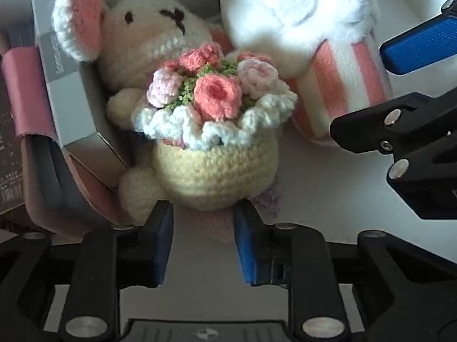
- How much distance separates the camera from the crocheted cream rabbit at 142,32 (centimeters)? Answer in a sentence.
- The estimated depth of the crocheted cream rabbit at 142,32 from the camera is 17.7 centimeters.
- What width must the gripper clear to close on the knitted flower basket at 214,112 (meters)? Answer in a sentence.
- The width of the knitted flower basket at 214,112 is 0.056 meters.
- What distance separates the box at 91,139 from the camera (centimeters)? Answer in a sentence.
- The box at 91,139 lies at roughly 14.3 centimeters from the camera.
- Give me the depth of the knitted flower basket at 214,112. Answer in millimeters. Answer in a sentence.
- Measured from the camera, the knitted flower basket at 214,112 is 140 millimeters away.
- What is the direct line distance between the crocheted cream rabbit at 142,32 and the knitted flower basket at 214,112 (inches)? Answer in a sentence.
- The direct distance between the crocheted cream rabbit at 142,32 and the knitted flower basket at 214,112 works out to 2.4 inches.
